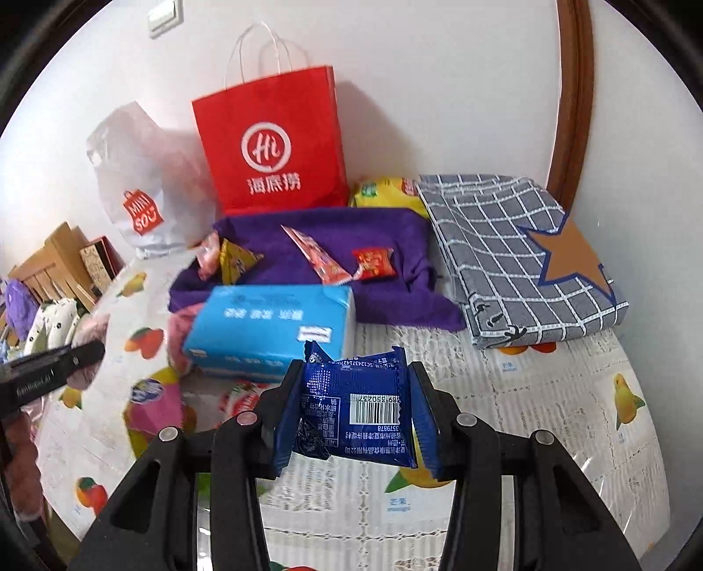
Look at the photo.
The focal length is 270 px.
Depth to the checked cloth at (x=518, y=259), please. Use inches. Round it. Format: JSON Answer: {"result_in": 13}
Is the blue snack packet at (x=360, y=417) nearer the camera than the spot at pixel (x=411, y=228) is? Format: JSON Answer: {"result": true}
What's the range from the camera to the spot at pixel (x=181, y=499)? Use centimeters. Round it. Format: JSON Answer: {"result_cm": 4}
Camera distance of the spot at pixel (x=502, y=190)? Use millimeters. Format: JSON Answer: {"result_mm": 402}
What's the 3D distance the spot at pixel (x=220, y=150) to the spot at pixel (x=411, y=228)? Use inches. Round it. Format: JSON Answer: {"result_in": 13}
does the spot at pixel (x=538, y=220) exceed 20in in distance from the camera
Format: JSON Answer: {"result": false}
